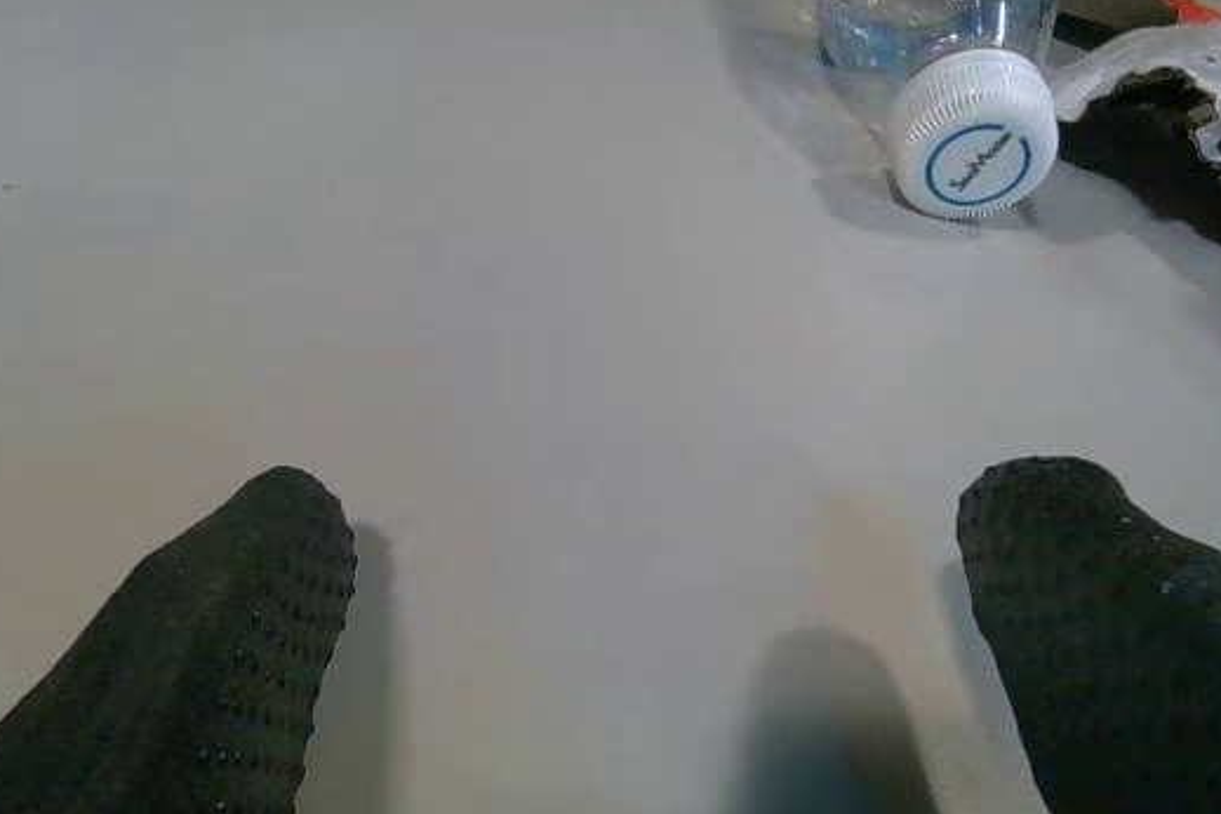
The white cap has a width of 29 mm.
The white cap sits 175 mm from the camera.
